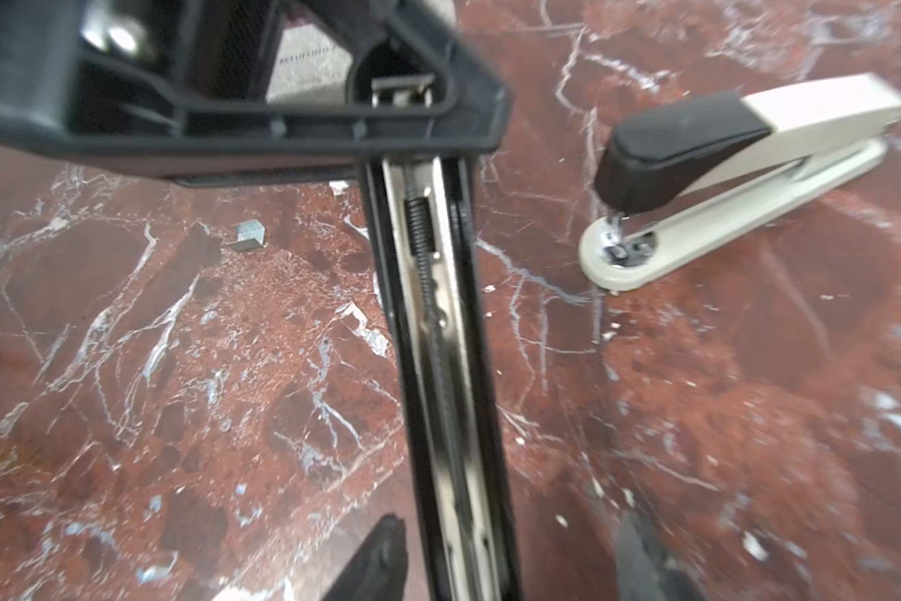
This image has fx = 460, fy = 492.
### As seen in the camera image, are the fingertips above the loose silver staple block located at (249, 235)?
No.

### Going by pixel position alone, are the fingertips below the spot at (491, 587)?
No.

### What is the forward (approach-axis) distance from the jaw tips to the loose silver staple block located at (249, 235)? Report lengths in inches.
Approximately 7.2 in.

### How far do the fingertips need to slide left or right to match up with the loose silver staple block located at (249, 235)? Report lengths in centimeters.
Approximately 14.4 cm left.

